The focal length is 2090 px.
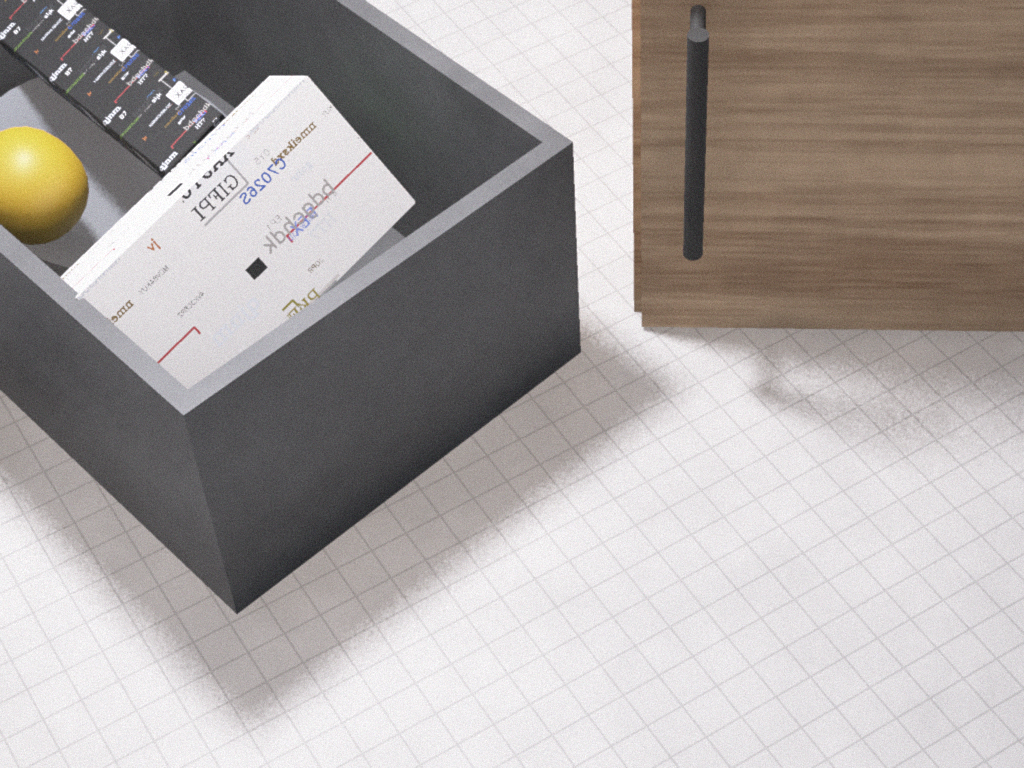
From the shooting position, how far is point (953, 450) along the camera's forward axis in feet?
3.850

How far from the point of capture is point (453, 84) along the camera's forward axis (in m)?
1.142

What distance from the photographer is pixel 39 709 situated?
1094 mm

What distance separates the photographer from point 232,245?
107.7 cm

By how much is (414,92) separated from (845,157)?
0.245 m

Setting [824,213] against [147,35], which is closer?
[824,213]

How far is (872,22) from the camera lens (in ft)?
3.456

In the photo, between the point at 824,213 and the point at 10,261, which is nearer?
the point at 10,261

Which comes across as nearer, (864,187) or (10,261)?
(10,261)

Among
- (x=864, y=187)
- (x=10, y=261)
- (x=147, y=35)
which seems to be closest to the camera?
(x=10, y=261)

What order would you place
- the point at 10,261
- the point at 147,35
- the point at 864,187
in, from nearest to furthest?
1. the point at 10,261
2. the point at 864,187
3. the point at 147,35

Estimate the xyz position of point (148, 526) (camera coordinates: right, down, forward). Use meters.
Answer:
(-0.202, 0.079, 1.161)

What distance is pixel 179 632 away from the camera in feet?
3.677

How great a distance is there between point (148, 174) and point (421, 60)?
0.628ft

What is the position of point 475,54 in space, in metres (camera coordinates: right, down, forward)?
(-0.025, -0.222, 1.409)

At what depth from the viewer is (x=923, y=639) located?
1.095 m

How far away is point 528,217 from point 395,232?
0.204 meters

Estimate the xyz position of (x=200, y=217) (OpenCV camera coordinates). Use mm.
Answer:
(-159, -85, 1068)

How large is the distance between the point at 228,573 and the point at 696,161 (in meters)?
0.326

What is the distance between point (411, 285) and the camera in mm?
1071

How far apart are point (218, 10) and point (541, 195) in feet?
1.036

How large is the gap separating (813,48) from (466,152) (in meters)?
0.213

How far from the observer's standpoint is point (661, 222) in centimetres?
117.2
